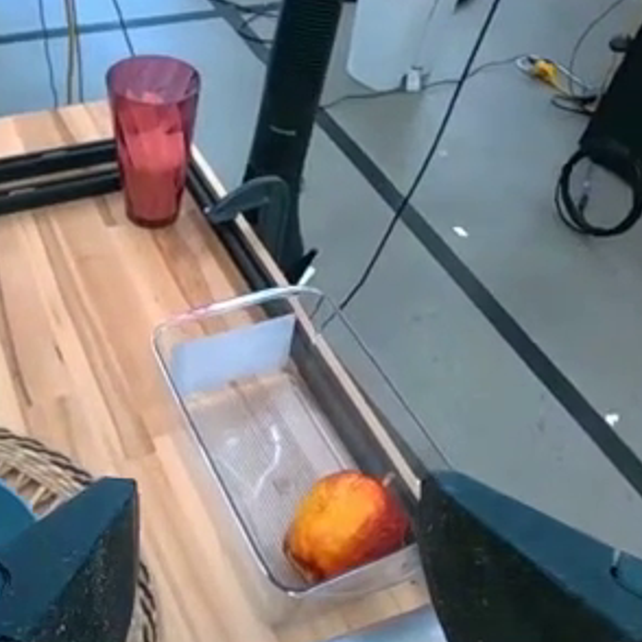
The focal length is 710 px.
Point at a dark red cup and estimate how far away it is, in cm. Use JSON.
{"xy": [153, 81], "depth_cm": 69.7}
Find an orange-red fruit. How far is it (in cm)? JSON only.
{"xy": [348, 525], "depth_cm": 48.7}
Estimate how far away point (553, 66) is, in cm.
286.1
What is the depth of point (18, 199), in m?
0.766
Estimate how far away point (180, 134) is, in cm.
70.7
